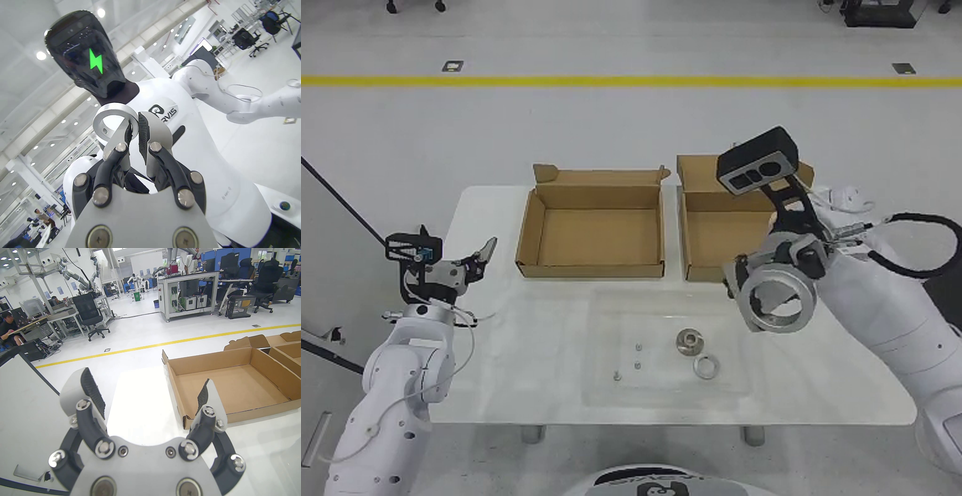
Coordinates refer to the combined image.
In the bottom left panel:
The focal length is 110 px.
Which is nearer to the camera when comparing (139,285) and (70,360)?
(70,360)

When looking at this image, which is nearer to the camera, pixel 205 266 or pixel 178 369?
pixel 178 369

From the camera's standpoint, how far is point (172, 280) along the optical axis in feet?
7.951

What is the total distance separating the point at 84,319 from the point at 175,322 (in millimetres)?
2386

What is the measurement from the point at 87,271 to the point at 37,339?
322.0cm

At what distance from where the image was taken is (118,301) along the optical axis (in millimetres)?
5856

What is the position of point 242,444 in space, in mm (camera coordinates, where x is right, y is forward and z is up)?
(210, 229, -156)

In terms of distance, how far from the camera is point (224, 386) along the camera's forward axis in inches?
13.97

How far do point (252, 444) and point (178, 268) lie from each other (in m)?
3.495

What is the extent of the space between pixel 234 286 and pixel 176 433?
4.052 m

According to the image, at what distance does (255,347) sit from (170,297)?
289.2cm

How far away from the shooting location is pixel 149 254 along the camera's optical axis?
4587mm

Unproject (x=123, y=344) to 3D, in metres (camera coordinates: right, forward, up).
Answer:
(-0.497, 2.440, 0.628)

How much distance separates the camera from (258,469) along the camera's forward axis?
0.189 metres

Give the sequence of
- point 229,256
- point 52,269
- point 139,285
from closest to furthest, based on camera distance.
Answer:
1. point 229,256
2. point 52,269
3. point 139,285

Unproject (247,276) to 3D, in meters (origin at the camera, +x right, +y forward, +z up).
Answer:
(2.726, 2.704, 2.634)

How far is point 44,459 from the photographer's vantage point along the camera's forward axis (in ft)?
1.381

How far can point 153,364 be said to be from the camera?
172.5cm

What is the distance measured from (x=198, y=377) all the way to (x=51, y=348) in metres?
3.838

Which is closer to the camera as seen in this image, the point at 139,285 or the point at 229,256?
the point at 229,256

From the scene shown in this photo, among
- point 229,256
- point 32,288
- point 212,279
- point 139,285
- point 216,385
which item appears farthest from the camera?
point 139,285

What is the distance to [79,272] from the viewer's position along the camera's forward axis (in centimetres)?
339.9

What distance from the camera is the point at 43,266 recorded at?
3014mm
